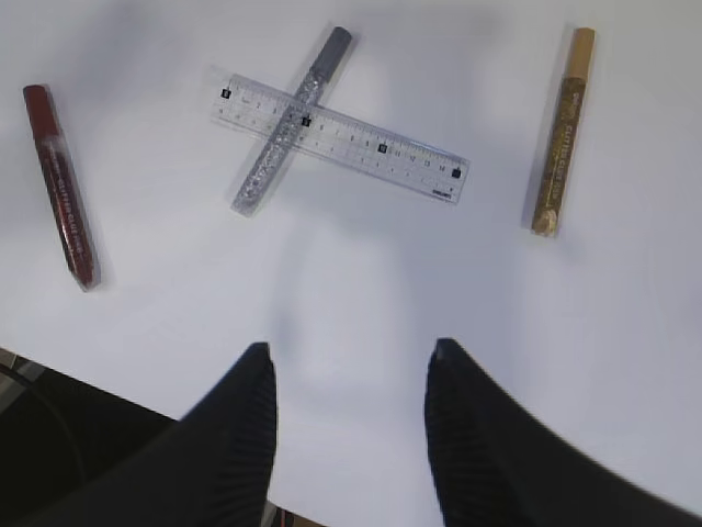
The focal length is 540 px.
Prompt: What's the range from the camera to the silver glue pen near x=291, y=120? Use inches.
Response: ~13.3 in

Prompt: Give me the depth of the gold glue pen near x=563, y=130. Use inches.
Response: ~13.2 in

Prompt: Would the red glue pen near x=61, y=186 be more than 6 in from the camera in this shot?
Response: Yes

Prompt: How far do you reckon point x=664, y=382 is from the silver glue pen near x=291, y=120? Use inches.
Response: ~11.3 in

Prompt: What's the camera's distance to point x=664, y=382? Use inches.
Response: ~13.4 in

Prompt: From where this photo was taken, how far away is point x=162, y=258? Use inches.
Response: ~13.5 in

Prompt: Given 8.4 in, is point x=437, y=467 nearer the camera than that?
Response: Yes

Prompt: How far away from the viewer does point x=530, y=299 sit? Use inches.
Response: ~13.5 in

